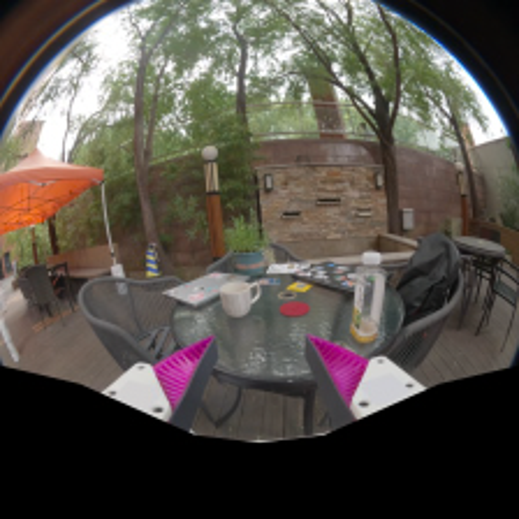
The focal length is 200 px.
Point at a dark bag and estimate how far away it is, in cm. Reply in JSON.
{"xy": [425, 286], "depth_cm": 56.3}
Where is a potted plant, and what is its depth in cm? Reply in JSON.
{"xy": [246, 239], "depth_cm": 87.3}
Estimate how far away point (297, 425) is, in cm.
86.3
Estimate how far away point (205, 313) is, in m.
0.579
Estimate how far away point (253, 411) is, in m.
1.003
